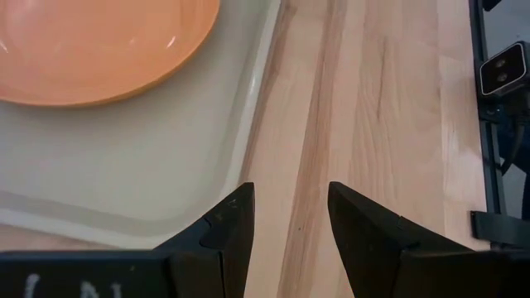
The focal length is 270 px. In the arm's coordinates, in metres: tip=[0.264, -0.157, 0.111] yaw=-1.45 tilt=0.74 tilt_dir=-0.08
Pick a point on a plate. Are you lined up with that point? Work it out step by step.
Plate: at (89, 50)
Where the gripper would land, going straight down: (254, 228)
Offset right in the image ≈ -0.162 m
Offset up in the image ≈ 0.160 m
Image right, in the arm's axes = (cos(yaw), sin(yaw)) = (cos(-1.45), sin(-1.45)) = (0.121, -0.993)
Image up, in the arm's axes = (-sin(yaw), cos(yaw)) = (0.993, 0.121)
Move = offset right × image right + offset up × image up = -0.162 × (0.121, -0.993) + 0.160 × (0.993, 0.121) = (0.139, 0.180) m
New position = tip + move = (0.264, -0.157) + (0.139, 0.180) = (0.403, 0.023) m
Length of the move = √(0.139² + 0.180²) = 0.227 m
Lined up (within 0.02 m)? 0.227 ≥ 0.02, so no
